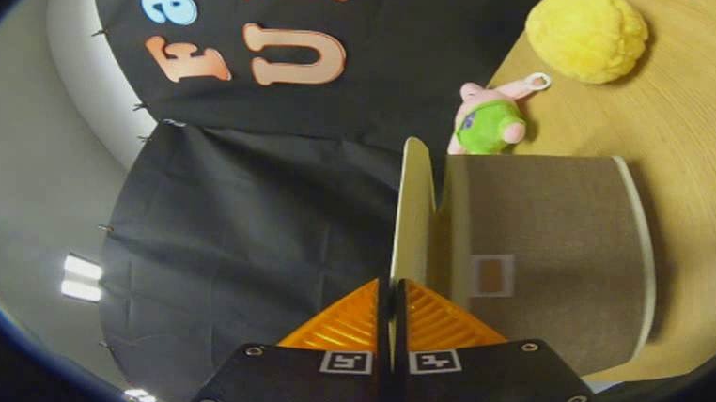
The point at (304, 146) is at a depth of 43.9 in.
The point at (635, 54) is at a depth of 7.2 in.
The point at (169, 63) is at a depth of 28.9 in.
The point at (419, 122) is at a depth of 39.0 in.
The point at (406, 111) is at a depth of 37.1 in.
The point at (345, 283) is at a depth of 36.4 in.
